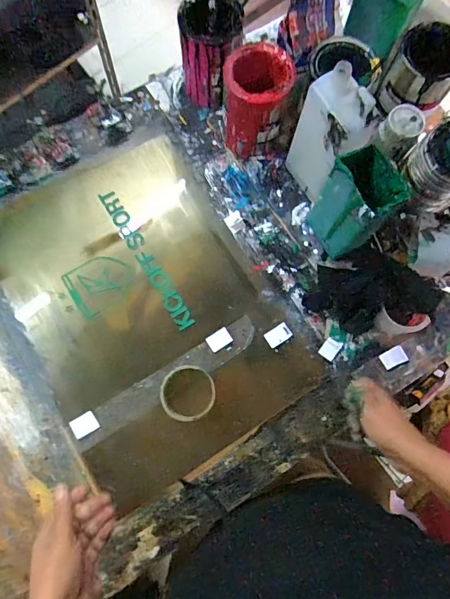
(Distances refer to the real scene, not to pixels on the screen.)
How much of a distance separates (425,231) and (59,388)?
65.8 centimetres

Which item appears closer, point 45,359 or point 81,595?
point 81,595

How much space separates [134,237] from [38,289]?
0.191 metres

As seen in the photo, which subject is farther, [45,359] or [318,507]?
[45,359]

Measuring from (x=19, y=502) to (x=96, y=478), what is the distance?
12.2 centimetres

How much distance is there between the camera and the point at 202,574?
55.1cm

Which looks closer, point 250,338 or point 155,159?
point 250,338

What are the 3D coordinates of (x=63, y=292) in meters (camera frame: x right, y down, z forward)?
(-0.287, -0.013, 0.661)

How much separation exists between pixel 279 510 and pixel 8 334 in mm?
528

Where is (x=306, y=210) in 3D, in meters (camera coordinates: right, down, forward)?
(0.148, -0.164, 0.682)

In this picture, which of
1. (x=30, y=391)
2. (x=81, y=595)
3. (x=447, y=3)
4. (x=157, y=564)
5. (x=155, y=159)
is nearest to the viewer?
(x=81, y=595)

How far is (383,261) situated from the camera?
648 mm

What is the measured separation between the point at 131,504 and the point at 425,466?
1.394 feet

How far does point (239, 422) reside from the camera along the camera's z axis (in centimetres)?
61.3

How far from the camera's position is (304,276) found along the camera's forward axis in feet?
2.168

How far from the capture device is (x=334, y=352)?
635mm

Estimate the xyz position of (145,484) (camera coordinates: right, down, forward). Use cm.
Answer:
(-12.5, 29.2, 58.7)

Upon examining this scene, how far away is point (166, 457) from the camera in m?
0.598

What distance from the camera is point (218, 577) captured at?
54.9cm

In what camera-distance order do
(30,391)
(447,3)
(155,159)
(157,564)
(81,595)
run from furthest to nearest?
1. (447,3)
2. (155,159)
3. (30,391)
4. (157,564)
5. (81,595)

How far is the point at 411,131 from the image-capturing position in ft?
2.002

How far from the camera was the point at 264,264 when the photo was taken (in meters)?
0.673

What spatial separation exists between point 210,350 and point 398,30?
59.6 cm
